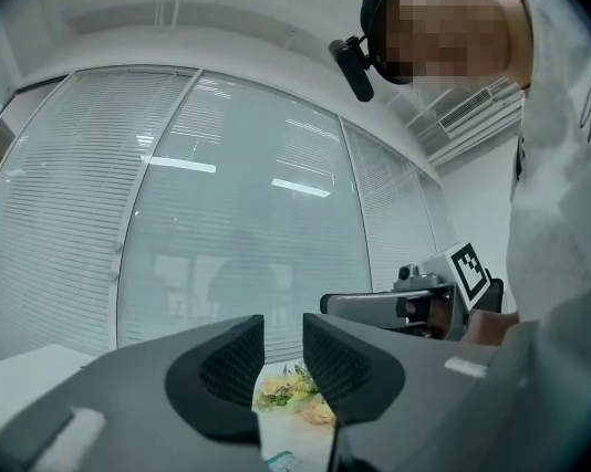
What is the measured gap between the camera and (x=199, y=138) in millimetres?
613

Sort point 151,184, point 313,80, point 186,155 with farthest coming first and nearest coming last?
point 313,80 > point 186,155 > point 151,184

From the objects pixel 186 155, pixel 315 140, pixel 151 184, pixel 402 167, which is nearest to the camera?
pixel 151 184

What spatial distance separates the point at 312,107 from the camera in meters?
1.049

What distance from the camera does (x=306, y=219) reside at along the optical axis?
743 millimetres

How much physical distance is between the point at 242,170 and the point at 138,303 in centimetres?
63.4

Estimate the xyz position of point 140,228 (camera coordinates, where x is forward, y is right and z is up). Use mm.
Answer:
(436, -526, 25)

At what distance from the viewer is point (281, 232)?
2.212 feet

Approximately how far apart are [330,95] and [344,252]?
1.436 m

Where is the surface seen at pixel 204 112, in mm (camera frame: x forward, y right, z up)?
(653, -452, 628)

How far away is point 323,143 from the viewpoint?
962mm

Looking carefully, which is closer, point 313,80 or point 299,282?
point 299,282

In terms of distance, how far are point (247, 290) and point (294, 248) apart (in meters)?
0.251

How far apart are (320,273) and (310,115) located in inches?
40.82

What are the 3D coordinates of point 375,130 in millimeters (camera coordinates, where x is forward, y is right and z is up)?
(1416, 807, 1038)

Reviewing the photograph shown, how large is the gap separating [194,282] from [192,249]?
11.3 centimetres

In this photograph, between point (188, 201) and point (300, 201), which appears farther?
point (300, 201)

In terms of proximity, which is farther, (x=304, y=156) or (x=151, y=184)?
(x=304, y=156)

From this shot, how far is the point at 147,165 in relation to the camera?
1.566 ft

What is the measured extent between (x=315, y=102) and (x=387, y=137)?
3.099 feet

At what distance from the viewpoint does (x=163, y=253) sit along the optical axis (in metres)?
0.460

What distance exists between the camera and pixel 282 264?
641mm

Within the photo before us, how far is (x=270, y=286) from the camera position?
1.964 feet
